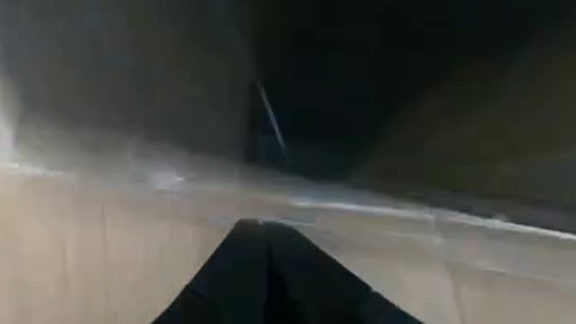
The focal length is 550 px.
**What depth does the camera see the surface at x=309, y=262 at? Round it. Tell me briefly.**
I'd say 3 inches.

**What is the distance between the camera and the surface at x=200, y=309? Round it. Tell me briefly.**
About 3 inches.

**How far is the surface at x=311, y=279 from me, looking through this camera? Round it. Tell me briefly.**
The depth is 3 inches.

**Say the depth of the surface at x=254, y=323. Round it. Tell me briefly.**
Approximately 3 inches.

**Is distance camera to the surface at x=301, y=265 smaller than 7 inches? Reply YES or NO.**
YES

